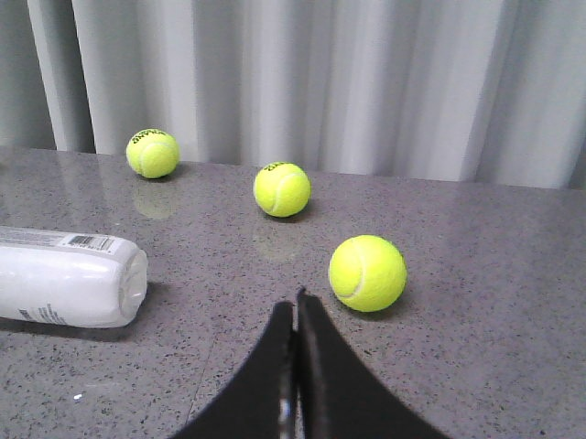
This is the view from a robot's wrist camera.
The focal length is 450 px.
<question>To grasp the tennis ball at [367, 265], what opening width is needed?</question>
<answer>2.5 inches</answer>
